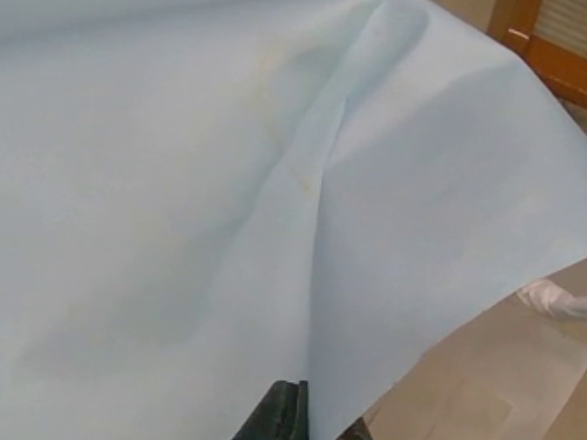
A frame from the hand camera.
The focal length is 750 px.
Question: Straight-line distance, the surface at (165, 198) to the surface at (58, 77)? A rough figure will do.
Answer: 2 in

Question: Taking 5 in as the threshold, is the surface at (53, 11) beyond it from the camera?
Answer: yes

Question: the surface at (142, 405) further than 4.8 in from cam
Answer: yes

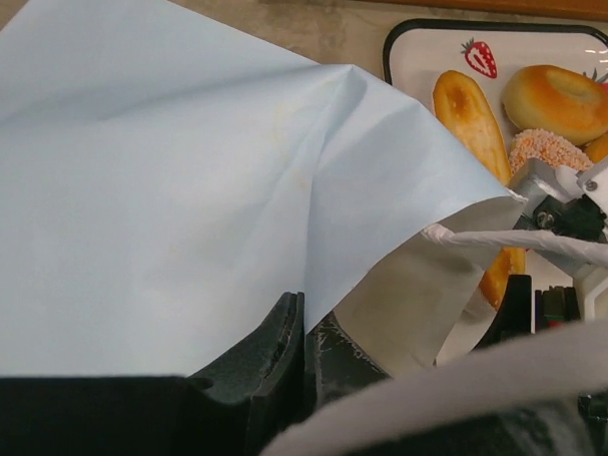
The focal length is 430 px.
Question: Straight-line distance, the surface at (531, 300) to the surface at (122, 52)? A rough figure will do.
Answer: 12 in

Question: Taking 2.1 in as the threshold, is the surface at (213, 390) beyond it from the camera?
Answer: yes

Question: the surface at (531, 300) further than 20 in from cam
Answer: no

